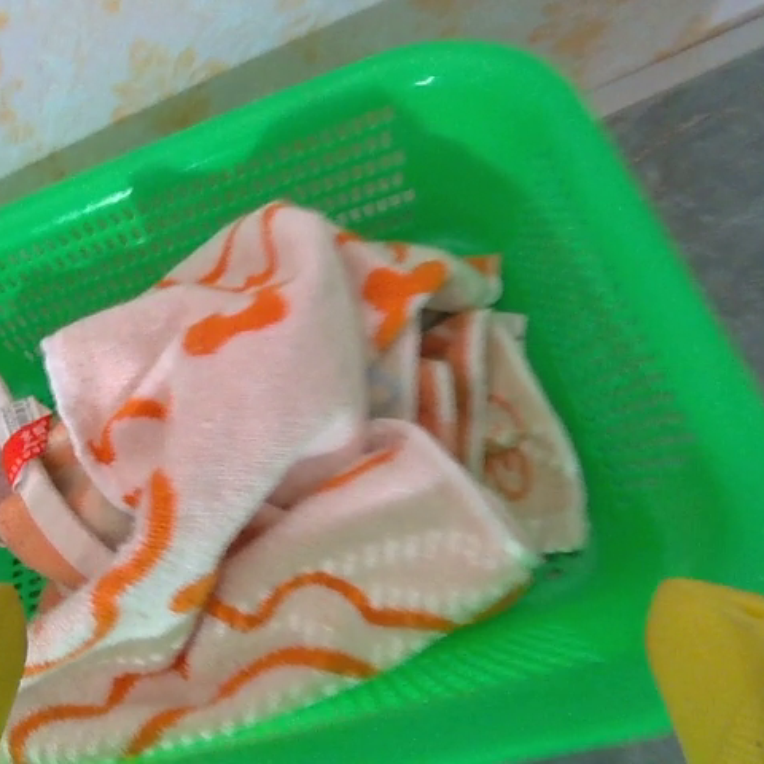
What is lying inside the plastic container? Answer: A patterned cloth
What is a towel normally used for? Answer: A towel is normally used for drying the body, the hands or wet surfaces.
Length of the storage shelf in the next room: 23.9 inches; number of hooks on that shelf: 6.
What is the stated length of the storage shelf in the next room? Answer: 23.9 inches
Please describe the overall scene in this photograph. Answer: A bright green plastic basket with perforated sides holds a crumpled pale pink and white towel with orange markings. Yellow gripper tips are visible at the lower left and right edges. A grey surface and a pale wall with a faint yellowish pattern appear behind the basket.
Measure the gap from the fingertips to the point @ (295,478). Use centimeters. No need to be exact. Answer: 13
